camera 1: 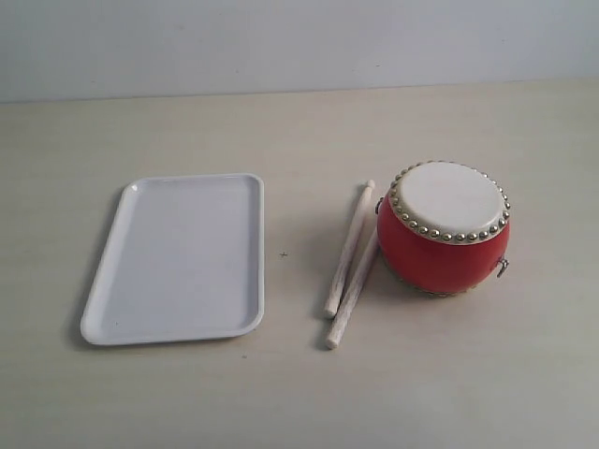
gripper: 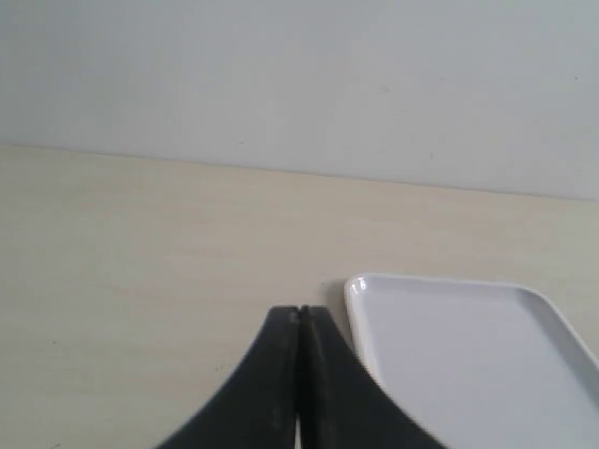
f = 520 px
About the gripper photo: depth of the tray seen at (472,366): 0.411 meters
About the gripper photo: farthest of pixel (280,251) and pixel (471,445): pixel (280,251)
